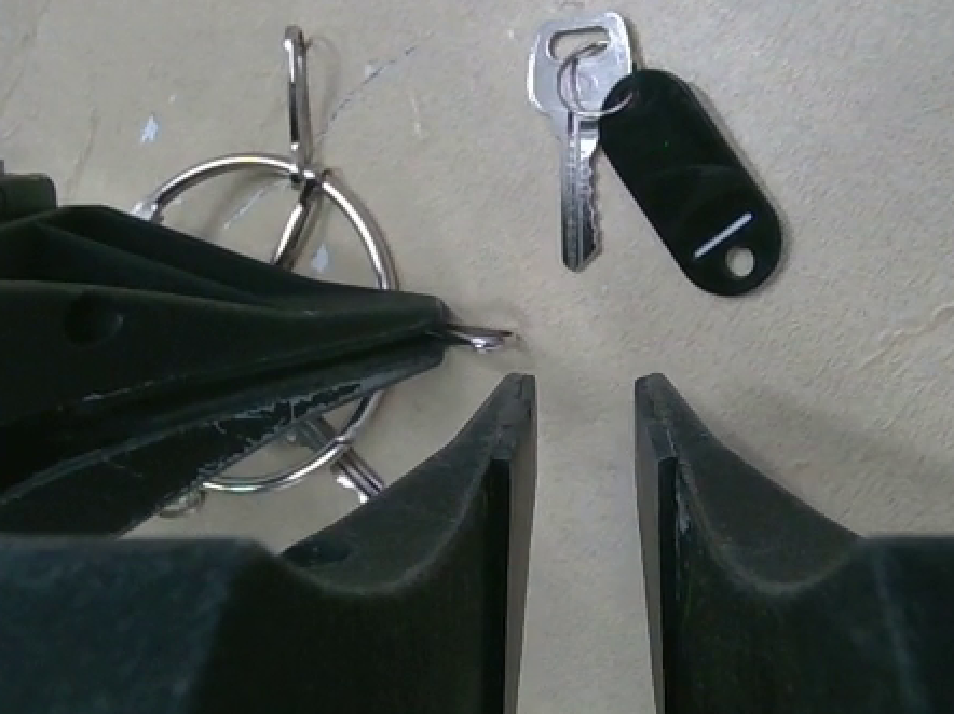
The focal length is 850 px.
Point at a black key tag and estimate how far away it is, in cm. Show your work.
Pixel: (670, 154)
Endpoints: (622, 83), (758, 285)
Size in pixels = √((758 − 622)² + (285 − 83)²) = 244 px
Actual size ≈ 4.9 cm
Depth = focal length × actual size ÷ size in pixels = 850 × 4.9 ÷ 244 = 17.1 cm
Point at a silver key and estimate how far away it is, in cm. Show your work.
Pixel: (568, 89)
Endpoints: (580, 16), (580, 268)
Size in pixels = 268 − 16 = 252 px
Actual size ≈ 5.3 cm
Depth = focal length × actual size ÷ size in pixels = 850 × 5.3 ÷ 252 = 17.9 cm
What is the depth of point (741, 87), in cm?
16.5
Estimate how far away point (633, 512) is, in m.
0.180
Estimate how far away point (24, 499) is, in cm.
11.7
